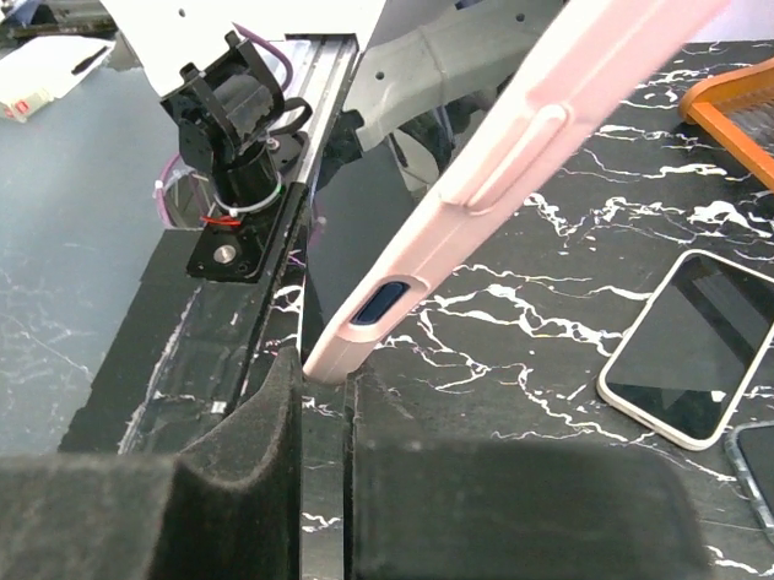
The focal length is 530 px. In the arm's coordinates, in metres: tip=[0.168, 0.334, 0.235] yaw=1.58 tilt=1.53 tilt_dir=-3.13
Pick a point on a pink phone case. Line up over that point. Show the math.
Pink phone case: pixel (609, 42)
Where the gripper would land: (388, 548)
Gap right in the picture ≈ 0.043 m
Gap up in the picture ≈ -0.030 m, after correcting for the viewing angle (in raw pixels, the point is above the landing spot)
Picture right, in the arm's axes = (cos(yaw), sin(yaw)) = (cos(1.58), sin(1.58)) = (-0.009, 1.000)
Picture up, in the arm's axes = (-sin(yaw), cos(yaw)) = (-1.000, -0.009)
Move = gap right × picture right + gap up × picture up = 0.043 × (-0.009, 1.000) + (-0.030) × (-1.000, -0.009) = (0.030, 0.043) m
New position = tip + move = (0.168, 0.334) + (0.030, 0.043) = (0.198, 0.377) m
Distance to move = √(0.030² + 0.043²) = 0.052 m
Lined up already (within 0.02 m)? 0.052 ≥ 0.02, so no
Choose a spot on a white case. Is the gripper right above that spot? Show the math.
White case: pixel (692, 444)
Where the gripper would land: (388, 548)
Gap right in the picture ≈ 0.189 m
Gap up in the picture ≈ 0.048 m
Picture right, in the arm's axes = (cos(yaw), sin(yaw)) = (cos(1.58), sin(1.58)) = (-0.009, 1.000)
Picture up, in the arm's axes = (-sin(yaw), cos(yaw)) = (-1.000, -0.009)
Move = gap right × picture right + gap up × picture up = 0.189 × (-0.009, 1.000) + 0.048 × (-1.000, -0.009) = (-0.050, 0.189) m
New position = tip + move = (0.168, 0.334) + (-0.050, 0.189) = (0.118, 0.523) m
Distance to move = √((-0.050)² + 0.189²) = 0.196 m
Lined up (within 0.02 m)? 0.196 ≥ 0.02, so no
